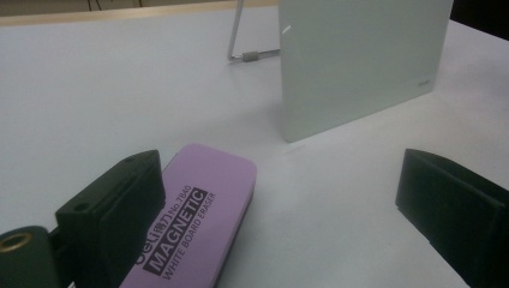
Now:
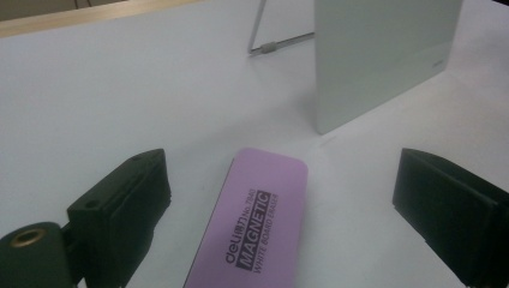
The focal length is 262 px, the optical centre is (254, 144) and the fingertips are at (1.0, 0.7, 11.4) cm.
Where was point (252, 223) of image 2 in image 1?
[177, 222]
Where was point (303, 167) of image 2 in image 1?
[251, 168]
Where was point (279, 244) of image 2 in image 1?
[200, 248]
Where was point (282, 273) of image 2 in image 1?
[197, 281]
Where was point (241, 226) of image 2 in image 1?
[164, 224]
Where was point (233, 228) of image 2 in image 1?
[153, 225]
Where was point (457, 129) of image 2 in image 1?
[441, 148]
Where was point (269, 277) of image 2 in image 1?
[180, 285]
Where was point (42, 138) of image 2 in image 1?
out of view
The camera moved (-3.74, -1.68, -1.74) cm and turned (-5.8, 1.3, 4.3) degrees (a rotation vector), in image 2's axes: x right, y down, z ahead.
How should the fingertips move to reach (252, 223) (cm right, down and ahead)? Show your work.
Same point in image 1: (177, 222)
Lens distortion: small
Corrected for the turn = (177, 222) rotated by (5.8, -1.3, -4.3) degrees = (178, 200)
Parallax in x = 178 − 252 = -74 px
Pixels from centre = 178 − 254 = -76 px
Depth = (focal length × move right − pixels from centre × move ahead) / parallax = (262 × (-3.74) − (-76) × (-1.74)) / (-74) = (-979.88 − 132.24) / (-74) = -1112.12 / (-74) = 15.0 cm
Right of the camera = (x − centre x) × depth / focal length = (252 − 254) × 15.0 / 262 = -0.1 cm
Down from the camera = (y − centre y) × depth / focal length = (223 − 144) × 15.0 / 262 = 4.5 cm
From the fingertips = (right, down, depth) − fingertips = (-0.1, 4.5, 15.0) − (1.0, 0.7, 11.4) = (-1.1, 3.8, 3.6) cm
If I closed now, would that point be between the fingertips? no
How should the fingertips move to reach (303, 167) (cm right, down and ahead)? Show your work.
Same point in image 1: (251, 168)
Lens distortion: small
Corrected for the turn = (251, 168) rotated by (5.8, -1.3, -4.3) degrees = (246, 142)
Parallax in x = 246 − 303 = -57 px
Pixels from centre = 246 − 254 = -8 px
Depth = (focal length × move right − pixels from centre × move ahead) / parallax = (262 × (-3.74) − (-8) × (-1.74)) / (-57) = (-979.88 − 13.92) / (-57) = -993.8 / (-57) = 17.4 cm
Right of the camera = (x − centre x) × depth / focal length = (303 − 254) × 17.4 / 262 = 3.3 cm
Down from the camera = (y − centre y) × depth / focal length = (167 − 144) × 17.4 / 262 = 1.5 cm
From the fingertips = (right, down, depth) − fingertips = (3.3, 1.5, 17.4) − (1.0, 0.7, 11.4) = (2.3, 0.8, 6.0) cm
If I closed now, would that point be between the fingertips? no
